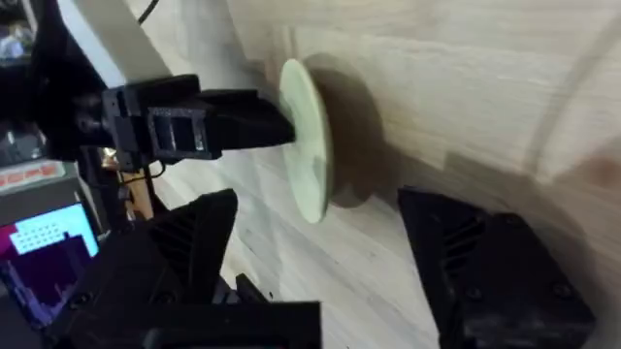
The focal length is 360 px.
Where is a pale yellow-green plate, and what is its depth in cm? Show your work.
Position in the image: (309, 160)
Edges: (301, 64), (313, 222)
Apparent span = √((313 − 301)² + (222 − 64)²) = 158 px
Real span ≈ 10.4 cm
Depth = focal length × real span / apparent span = 360 × 10.4 / 158 = 23.7 cm
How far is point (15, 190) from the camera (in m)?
2.582
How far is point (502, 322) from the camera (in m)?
0.106
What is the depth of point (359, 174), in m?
0.247
